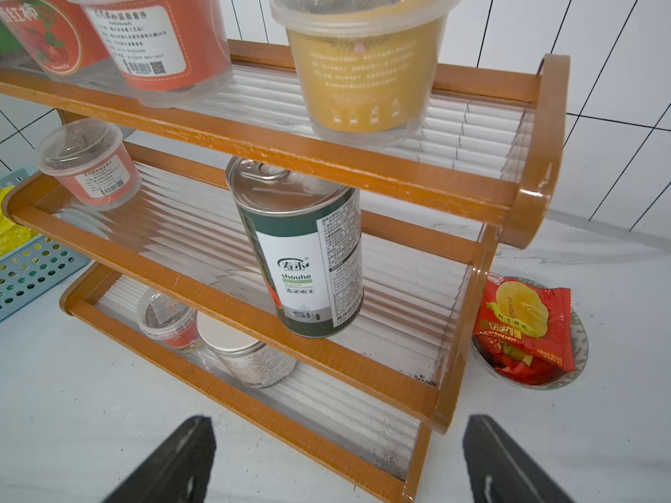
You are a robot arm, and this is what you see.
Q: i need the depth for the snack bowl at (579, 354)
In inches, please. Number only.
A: 12.9
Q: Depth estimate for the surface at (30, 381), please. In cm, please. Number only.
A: 42.3
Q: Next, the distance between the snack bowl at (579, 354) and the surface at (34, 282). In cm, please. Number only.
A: 71.2
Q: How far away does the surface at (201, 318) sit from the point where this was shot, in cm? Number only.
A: 31.7
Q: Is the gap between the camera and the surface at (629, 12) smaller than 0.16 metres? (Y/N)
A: N
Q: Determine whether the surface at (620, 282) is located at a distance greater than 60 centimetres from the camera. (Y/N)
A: N
